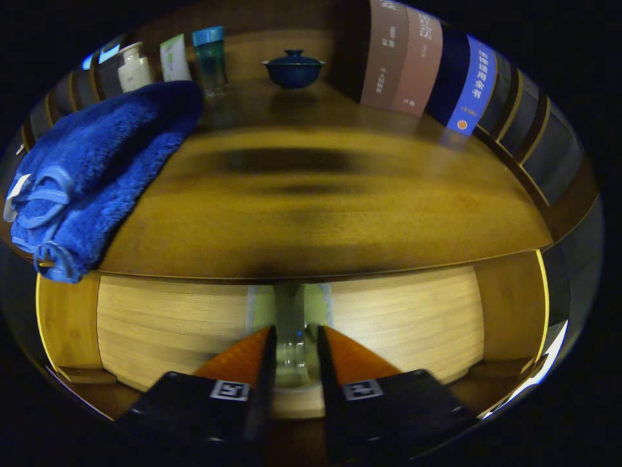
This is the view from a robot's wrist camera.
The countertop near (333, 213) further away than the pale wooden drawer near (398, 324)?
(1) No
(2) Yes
(1)
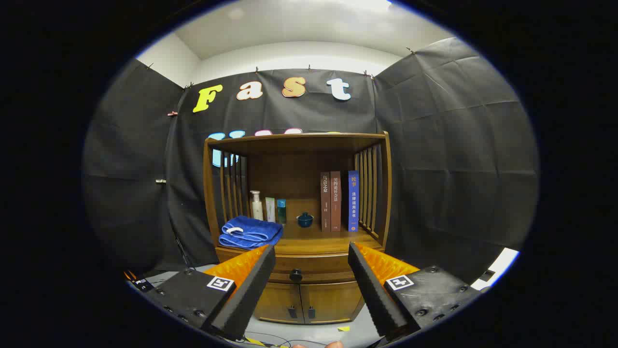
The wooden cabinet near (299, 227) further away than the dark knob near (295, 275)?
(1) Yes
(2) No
(1)
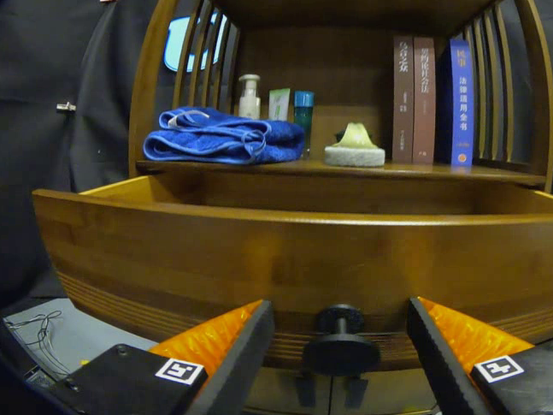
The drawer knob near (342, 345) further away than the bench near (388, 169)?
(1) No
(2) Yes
(1)
